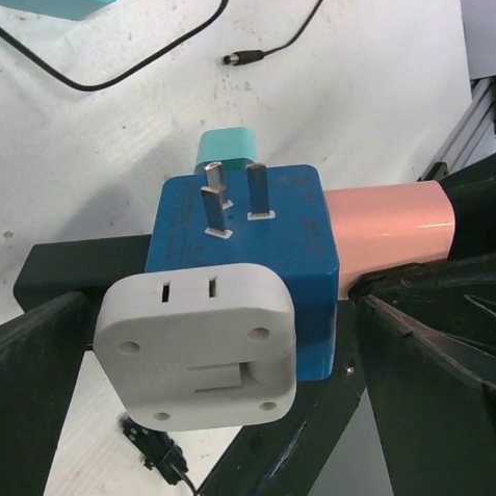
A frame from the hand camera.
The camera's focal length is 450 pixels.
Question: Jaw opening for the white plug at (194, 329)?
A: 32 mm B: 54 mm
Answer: B

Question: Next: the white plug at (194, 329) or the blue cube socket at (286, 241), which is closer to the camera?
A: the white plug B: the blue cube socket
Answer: A

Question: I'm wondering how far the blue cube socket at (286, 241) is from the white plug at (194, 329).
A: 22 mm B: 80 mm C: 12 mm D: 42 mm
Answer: D

